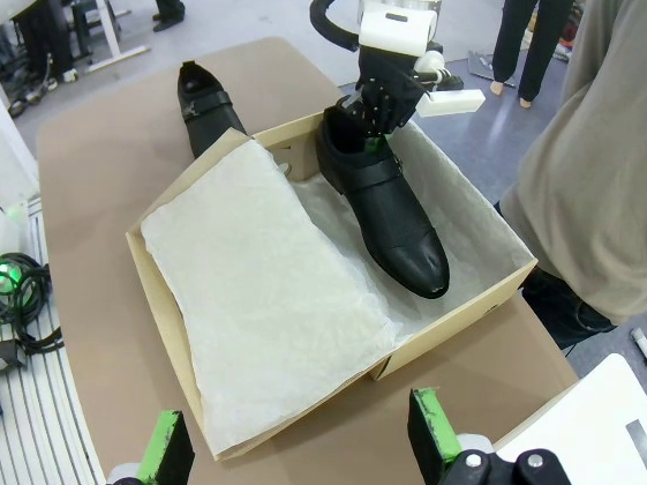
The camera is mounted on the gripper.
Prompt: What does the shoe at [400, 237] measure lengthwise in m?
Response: Around 0.27m long.

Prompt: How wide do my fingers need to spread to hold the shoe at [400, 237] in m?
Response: Looks like 0.07m.

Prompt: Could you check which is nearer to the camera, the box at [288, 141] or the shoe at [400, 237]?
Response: Should be the shoe.

